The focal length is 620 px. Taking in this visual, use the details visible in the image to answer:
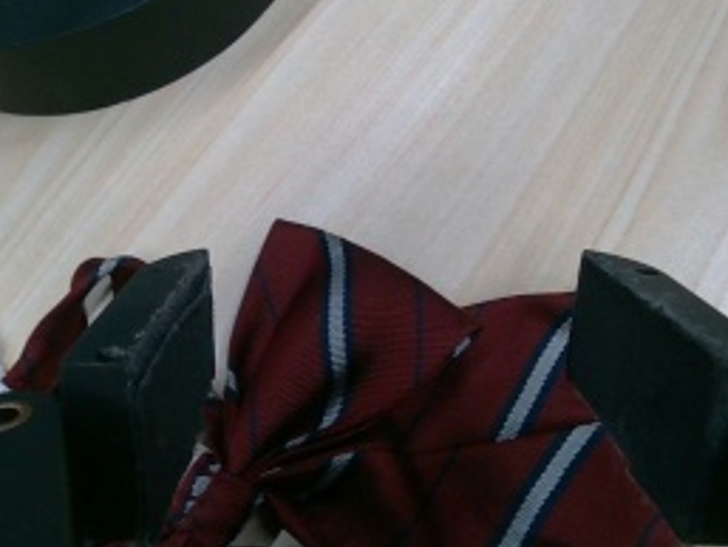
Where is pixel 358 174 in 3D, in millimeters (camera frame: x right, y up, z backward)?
(-2, 27, -165)

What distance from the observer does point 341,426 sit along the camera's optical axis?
0.432 feet

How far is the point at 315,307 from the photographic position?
0.454 ft

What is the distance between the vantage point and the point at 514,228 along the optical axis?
15.5 cm

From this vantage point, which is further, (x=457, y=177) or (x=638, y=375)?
(x=457, y=177)

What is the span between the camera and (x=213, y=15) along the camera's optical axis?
0.174m

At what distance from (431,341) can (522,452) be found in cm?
2.9

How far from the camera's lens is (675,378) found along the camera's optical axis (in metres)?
0.077

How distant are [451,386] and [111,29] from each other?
0.126 metres

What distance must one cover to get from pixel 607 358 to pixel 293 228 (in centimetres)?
8.4

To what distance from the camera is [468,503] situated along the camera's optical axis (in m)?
0.129

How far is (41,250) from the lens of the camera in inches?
6.58

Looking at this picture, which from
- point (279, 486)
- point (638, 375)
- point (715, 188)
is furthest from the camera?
point (715, 188)

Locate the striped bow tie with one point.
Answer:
(406, 412)

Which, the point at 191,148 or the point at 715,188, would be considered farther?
the point at 191,148

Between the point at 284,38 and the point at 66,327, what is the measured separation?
4.13 inches

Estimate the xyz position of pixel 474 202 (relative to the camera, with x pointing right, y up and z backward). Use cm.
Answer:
(2.8, 1.8, -15.8)

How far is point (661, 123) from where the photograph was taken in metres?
0.162
